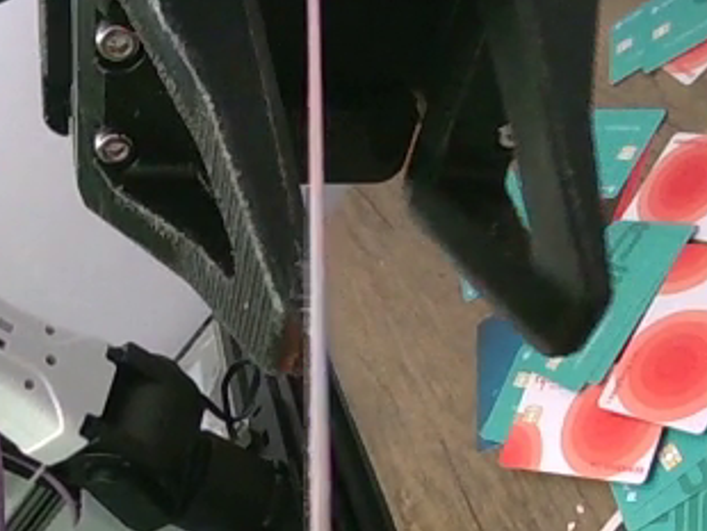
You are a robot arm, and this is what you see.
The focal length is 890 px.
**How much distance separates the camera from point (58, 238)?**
It's about 777 mm away.

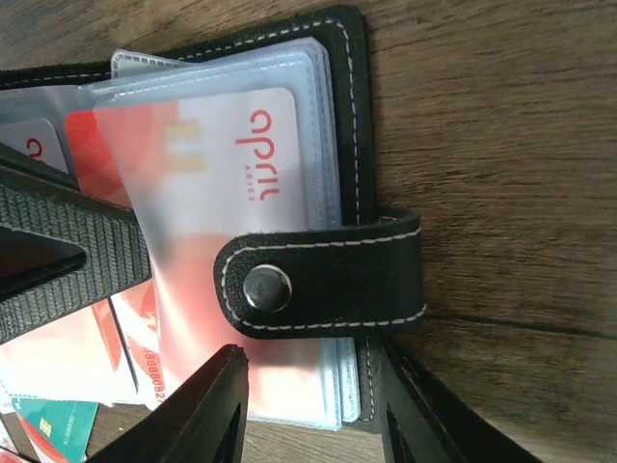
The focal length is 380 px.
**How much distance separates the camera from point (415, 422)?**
It's about 68 mm away.

